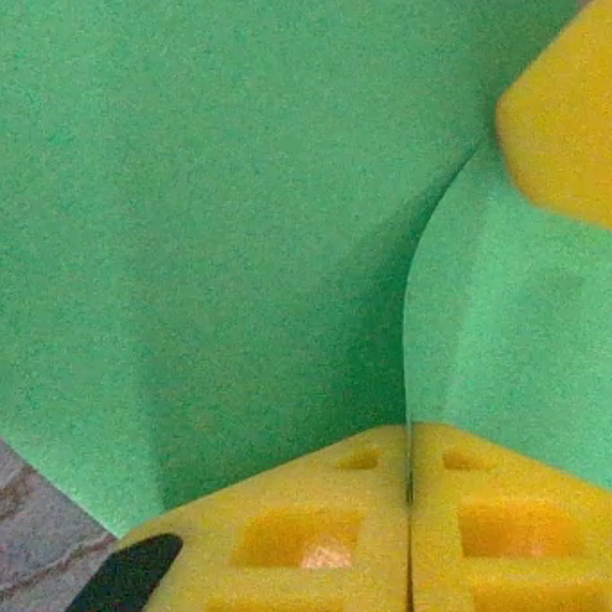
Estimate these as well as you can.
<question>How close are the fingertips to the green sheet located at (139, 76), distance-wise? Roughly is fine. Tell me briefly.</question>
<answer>Estimated at 2 inches.</answer>
